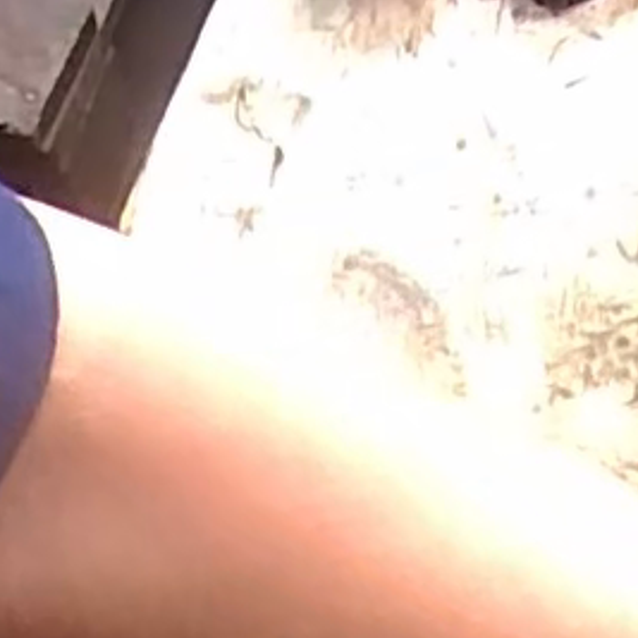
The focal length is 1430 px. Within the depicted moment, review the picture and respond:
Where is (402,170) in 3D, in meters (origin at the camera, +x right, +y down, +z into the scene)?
(0.034, -0.060, 0.576)

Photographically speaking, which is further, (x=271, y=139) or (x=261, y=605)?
(x=271, y=139)

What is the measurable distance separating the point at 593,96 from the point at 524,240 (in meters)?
0.075

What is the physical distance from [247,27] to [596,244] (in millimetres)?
173

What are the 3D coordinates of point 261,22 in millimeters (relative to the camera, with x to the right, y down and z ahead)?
(-24, -125, 599)

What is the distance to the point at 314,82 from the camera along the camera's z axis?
1.937 ft

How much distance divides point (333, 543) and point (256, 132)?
0.417 meters

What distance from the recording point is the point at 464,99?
58.9 centimetres

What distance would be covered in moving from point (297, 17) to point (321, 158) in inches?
2.65

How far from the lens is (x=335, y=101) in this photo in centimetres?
58.8

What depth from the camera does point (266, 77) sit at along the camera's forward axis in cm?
59.2

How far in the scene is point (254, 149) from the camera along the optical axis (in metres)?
0.588

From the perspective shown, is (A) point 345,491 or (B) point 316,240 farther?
(B) point 316,240

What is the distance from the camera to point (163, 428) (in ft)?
0.606

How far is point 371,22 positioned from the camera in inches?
23.47

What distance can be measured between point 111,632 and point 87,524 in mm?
14

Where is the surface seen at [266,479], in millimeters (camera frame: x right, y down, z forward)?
(-7, 21, 186)

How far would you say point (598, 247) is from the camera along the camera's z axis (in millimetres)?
568

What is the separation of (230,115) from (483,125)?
0.344 ft

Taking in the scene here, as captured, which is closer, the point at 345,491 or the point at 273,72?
the point at 345,491

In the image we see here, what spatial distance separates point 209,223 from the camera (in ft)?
1.906
